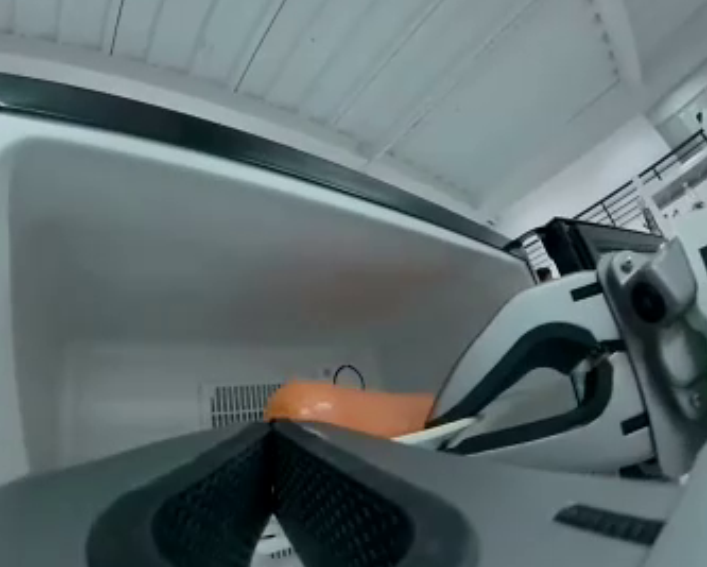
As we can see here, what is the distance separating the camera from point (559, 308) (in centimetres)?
15.4

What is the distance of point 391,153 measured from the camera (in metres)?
2.489

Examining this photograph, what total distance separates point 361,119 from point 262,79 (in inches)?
30.19

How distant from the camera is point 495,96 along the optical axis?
220.2cm

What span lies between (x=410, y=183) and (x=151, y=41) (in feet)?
6.795

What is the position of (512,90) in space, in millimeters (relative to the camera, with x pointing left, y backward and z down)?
(-1260, -2182, -1402)

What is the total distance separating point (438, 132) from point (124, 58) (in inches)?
86.83

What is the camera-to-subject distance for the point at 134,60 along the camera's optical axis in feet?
3.848

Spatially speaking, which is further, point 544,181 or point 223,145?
point 544,181

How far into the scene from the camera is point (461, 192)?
323.8 cm

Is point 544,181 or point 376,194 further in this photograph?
point 544,181

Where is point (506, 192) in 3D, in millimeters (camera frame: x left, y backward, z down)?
(-1626, -3306, -925)

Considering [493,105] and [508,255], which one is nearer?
[508,255]

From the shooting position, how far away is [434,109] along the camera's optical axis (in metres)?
2.173

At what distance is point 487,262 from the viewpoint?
259 millimetres

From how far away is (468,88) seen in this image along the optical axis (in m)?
2.072

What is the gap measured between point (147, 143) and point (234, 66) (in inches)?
73.27

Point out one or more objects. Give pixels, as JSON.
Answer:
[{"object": "orange food", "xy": [349, 408]}]
